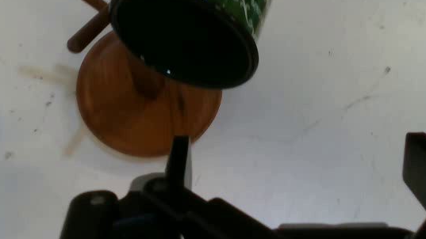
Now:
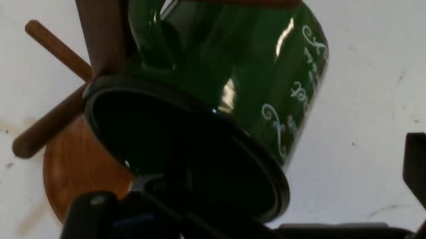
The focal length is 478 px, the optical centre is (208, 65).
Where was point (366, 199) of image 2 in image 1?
[343, 95]
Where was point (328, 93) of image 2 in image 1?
[305, 14]
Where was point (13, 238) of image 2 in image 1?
[61, 158]
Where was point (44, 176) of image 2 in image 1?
[78, 106]
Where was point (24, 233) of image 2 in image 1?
[69, 154]
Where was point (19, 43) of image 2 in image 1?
[38, 5]
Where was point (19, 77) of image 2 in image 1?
[43, 33]
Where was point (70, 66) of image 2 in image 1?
[90, 3]
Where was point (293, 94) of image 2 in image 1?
out of view
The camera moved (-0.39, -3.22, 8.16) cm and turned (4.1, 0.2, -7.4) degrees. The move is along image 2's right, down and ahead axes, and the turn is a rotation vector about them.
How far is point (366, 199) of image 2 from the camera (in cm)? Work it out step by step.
In image 1: (343, 95)
Lens distortion: small
With the camera's turn undone = (343, 95) rotated by (-4.1, -0.2, 7.4) degrees = (335, 147)
Parallax in y = 147 - 199 = -52 px
Pixels from centre = 147 - 65 = 82 px
Depth = (focal length * move down - pixels from centre * move ahead) / parallax = (478 * (-3.22) - 82 * 8.16) / (-52) = (-1539.16 - 669.12) / (-52) = -2208.28 / (-52) = 42.5 cm
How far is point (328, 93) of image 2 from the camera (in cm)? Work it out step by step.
In image 1: (305, 14)
Lens distortion: small
With the camera's turn undone = (305, 14) rotated by (-4.1, -0.2, 7.4) degrees = (306, 61)
Parallax in y = 61 - 93 = -32 px
Pixels from centre = 61 - 65 = -4 px
Depth = (focal length * move down - pixels from centre * move ahead) / parallax = (478 * (-3.22) - (-4) * 8.16) / (-32) = (-1539.16 - (-32.64)) / (-32) = -1506.52 / (-32) = 47.1 cm
